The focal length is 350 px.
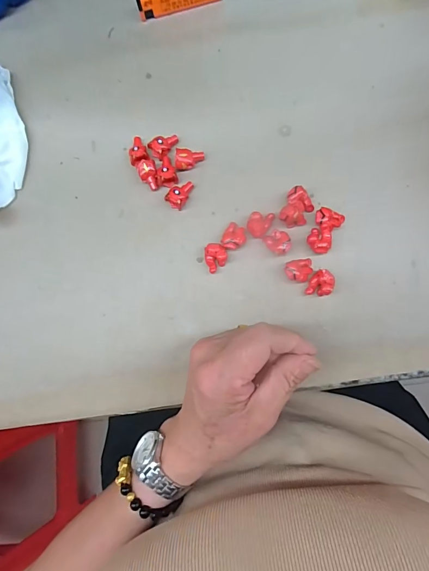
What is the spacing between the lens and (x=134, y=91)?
0.32 meters

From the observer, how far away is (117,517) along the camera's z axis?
24.7 cm

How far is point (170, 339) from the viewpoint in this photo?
0.943ft

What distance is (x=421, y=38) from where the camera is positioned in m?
0.30

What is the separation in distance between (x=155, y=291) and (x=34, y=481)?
42.35 inches

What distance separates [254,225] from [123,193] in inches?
4.76

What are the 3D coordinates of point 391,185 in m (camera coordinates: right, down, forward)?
(0.146, -0.083, 0.286)

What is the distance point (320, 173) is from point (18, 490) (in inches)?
47.36

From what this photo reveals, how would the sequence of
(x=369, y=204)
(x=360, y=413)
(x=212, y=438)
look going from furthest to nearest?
(x=360, y=413)
(x=369, y=204)
(x=212, y=438)

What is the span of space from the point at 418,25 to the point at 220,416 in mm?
365

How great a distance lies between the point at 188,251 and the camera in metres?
0.29

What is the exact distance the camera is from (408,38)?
300 mm

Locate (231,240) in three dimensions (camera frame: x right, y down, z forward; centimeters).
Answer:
(1.4, -3.6, 28.0)

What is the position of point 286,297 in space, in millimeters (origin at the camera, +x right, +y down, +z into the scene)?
(58, 9, 280)

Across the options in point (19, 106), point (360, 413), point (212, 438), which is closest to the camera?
point (212, 438)

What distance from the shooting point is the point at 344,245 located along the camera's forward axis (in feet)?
0.93

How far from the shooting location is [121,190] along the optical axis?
1.011 feet

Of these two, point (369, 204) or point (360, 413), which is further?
point (360, 413)

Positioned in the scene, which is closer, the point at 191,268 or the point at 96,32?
the point at 191,268

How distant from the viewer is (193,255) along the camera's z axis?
29.4 cm

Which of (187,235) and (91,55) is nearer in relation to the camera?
(187,235)

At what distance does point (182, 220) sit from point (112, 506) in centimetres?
22.9

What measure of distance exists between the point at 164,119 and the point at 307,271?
0.19m
